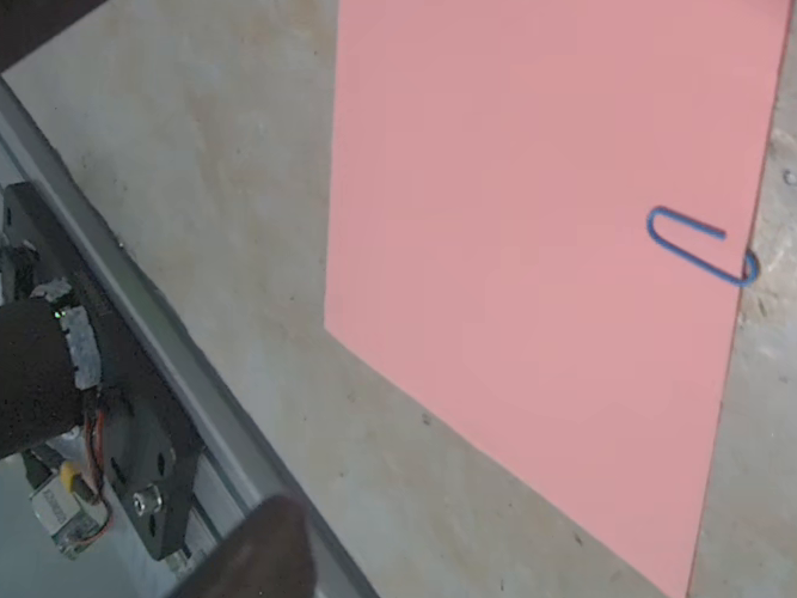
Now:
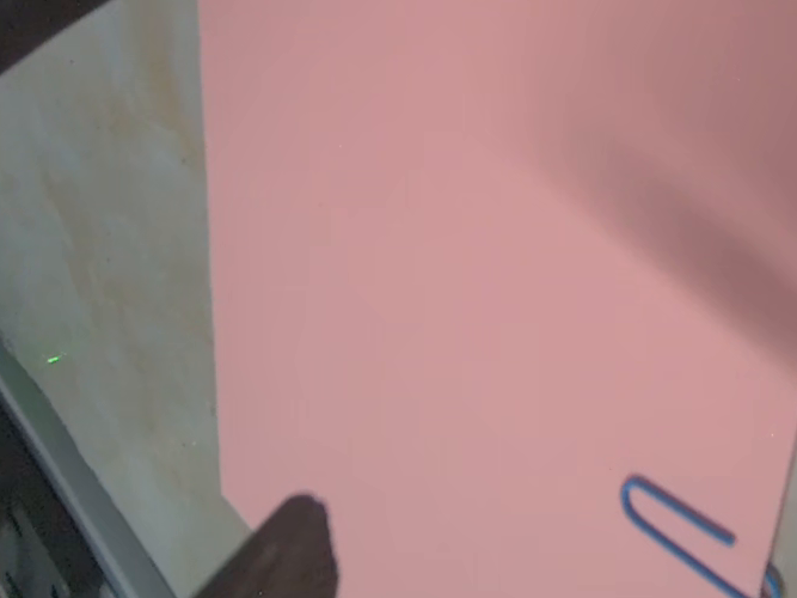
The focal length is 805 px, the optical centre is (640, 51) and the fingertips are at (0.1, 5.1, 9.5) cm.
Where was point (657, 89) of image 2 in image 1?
out of view
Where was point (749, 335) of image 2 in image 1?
[734, 80]
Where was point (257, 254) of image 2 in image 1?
[372, 111]
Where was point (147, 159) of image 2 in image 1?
[283, 59]
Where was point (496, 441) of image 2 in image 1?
[552, 210]
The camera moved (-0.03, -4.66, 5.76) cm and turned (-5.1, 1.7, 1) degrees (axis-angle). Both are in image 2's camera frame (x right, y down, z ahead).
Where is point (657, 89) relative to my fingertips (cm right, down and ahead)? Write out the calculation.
Same point in image 1: out of view, so can't triangulate
Depth by eye ≈ 11.5 cm
Right of the camera = (x - centre x) * depth / focal length = (657 - 640) * 11.5 / 805 = 0.2 cm
Down from the camera = (y - centre y) * depth / focal length = (89 - 51) * 11.5 / 805 = 0.5 cm
Offset = (right, down, depth) - fingertips = (0.2, 0.5, 11.5) - (0.1, 5.1, 9.5) = (0.1, -4.6, 2.0) cm
Would the fingertips close on that exact spot? no
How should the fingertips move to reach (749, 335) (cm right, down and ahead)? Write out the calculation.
Same point in image 1: (734, 80)
Lens distortion: small
With the camera's turn undone = (734, 80) rotated by (5.1, -1.7, -1) degrees = (710, 7)
Disparity in y = 7 - 335 = -328 px
Pixels from centre = 7 - 51 = -44 px
Depth = (focal length * move down - pixels from centre * move ahead) / disparity = (805 * (-4.66) - (-44) * 5.76) / (-328) = (-3751.3 - (-253.44)) / (-328) = -3497.86 / (-328) = 10.7 cm
Right of the camera ≈ 1.5 cm
Down from the camera ≈ 3.5 cm
Offset = (right, down, depth) - fingertips = (1.5, 3.5, 10.7) - (0.1, 5.1, 9.5) = (1.4, -1.6, 1.2) cm
Would the fingertips close on that exact spot? no
